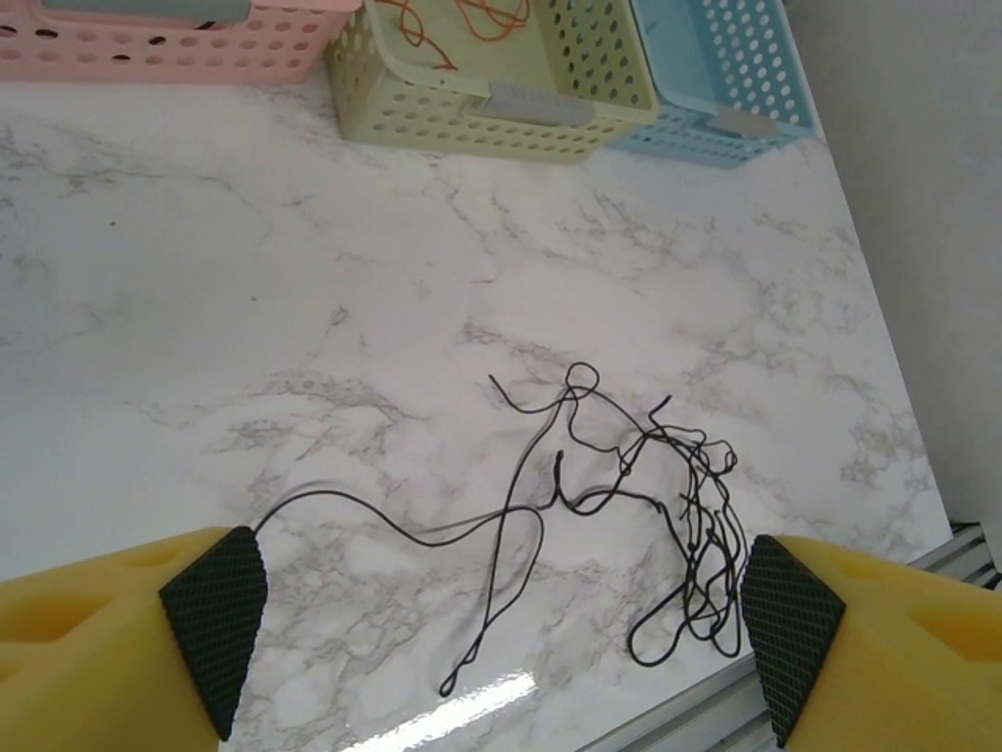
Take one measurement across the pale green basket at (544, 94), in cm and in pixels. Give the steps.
Real span ≈ 21.6 cm
Opposite edges: (331, 81), (650, 81)
Span in the image = 650 - 331 = 319 px
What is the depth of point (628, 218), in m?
0.503
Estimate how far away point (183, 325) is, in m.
0.305
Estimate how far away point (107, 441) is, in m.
0.275
